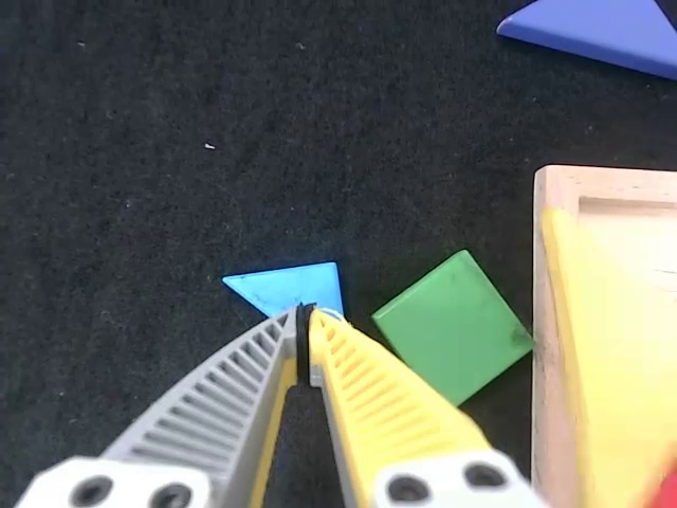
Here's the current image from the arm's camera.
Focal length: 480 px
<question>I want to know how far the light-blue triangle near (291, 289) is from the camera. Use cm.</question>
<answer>14.1 centimetres, roughly.</answer>
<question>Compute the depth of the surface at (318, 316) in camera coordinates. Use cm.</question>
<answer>The depth is 12.1 centimetres.</answer>
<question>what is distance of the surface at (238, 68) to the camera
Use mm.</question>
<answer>Estimated at 158 millimetres.</answer>
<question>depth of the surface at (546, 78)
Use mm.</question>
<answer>The surface at (546, 78) sits about 160 millimetres away.</answer>
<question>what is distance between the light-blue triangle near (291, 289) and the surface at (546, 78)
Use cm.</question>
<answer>10.9 centimetres or so.</answer>
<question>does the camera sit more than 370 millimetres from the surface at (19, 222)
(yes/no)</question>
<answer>no</answer>
